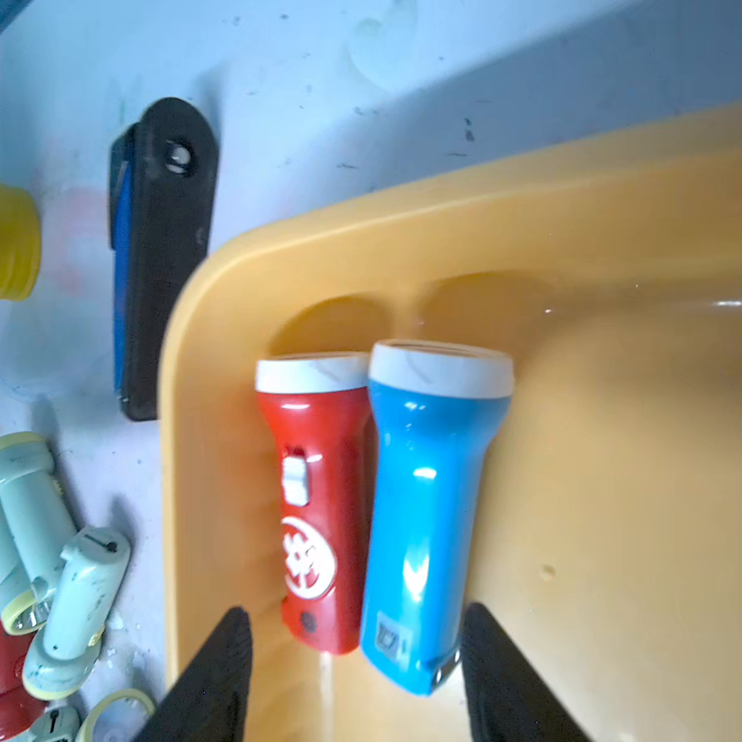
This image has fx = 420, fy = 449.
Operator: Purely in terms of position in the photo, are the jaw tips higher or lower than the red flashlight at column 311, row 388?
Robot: lower
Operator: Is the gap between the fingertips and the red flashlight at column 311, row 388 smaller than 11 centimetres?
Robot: yes
